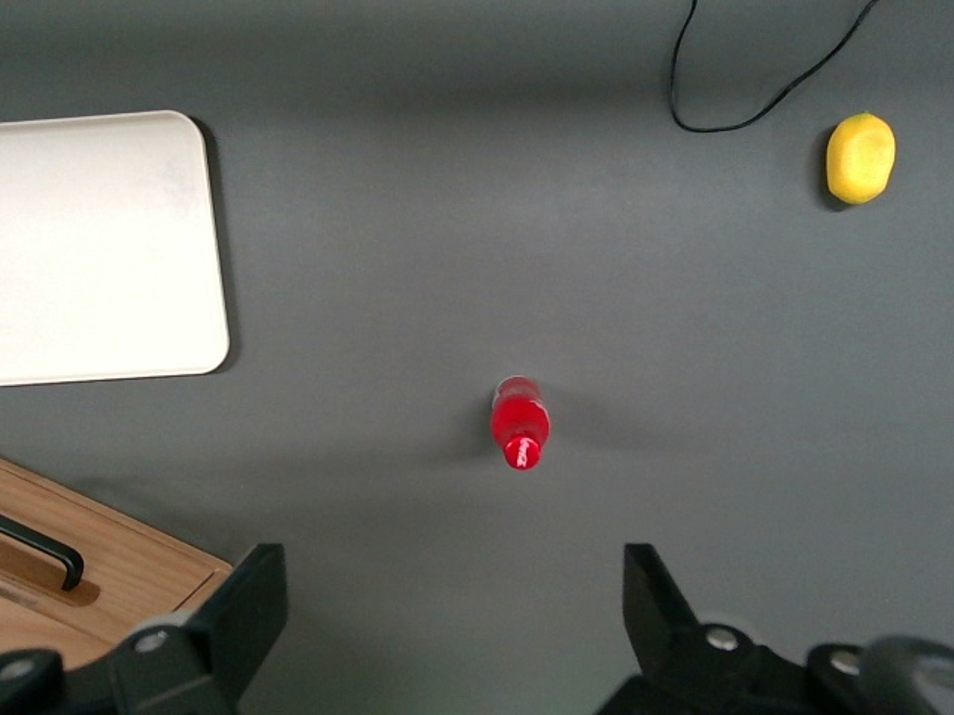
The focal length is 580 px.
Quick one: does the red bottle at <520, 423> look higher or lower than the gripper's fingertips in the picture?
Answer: higher
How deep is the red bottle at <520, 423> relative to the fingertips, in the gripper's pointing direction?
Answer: about 0.304 metres
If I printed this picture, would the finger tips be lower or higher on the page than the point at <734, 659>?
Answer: higher
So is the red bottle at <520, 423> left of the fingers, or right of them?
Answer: right
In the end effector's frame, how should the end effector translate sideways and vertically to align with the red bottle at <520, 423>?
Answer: right by 0.037 metres, down by 0.039 metres
